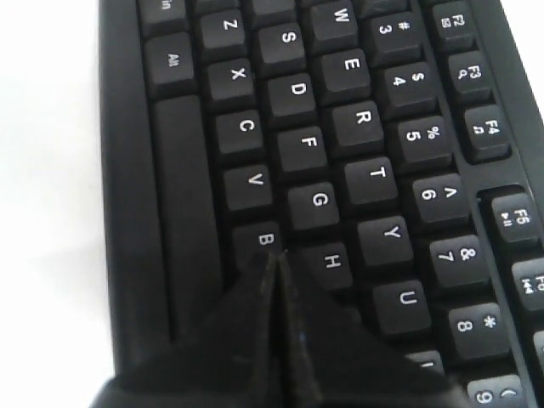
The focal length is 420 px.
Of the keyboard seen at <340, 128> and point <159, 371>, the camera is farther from the keyboard seen at <340, 128>.
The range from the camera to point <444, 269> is 0.120 m.
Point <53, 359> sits 0.140 m from the camera.
